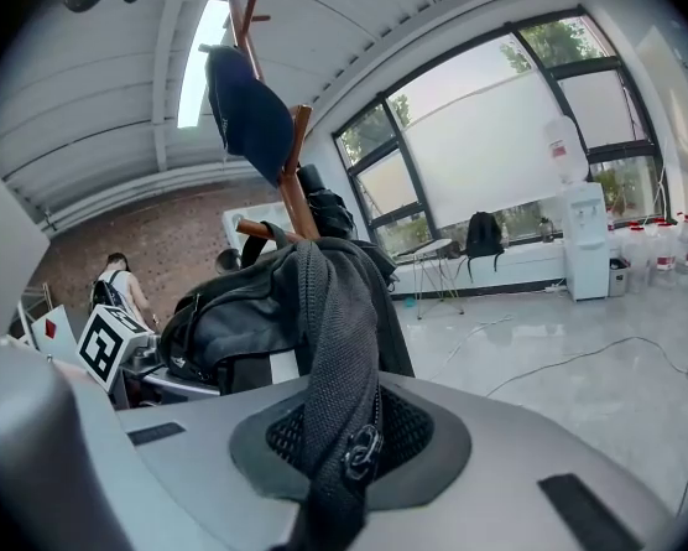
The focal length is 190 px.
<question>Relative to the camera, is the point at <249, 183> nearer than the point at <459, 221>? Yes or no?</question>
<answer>No</answer>
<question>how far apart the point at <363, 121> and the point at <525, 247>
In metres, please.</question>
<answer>2.37 m</answer>
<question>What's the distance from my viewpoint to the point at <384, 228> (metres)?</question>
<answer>2.47 m</answer>
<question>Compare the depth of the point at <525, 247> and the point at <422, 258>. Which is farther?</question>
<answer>The point at <422, 258></answer>
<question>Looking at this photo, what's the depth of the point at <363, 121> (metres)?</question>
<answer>2.04 m</answer>
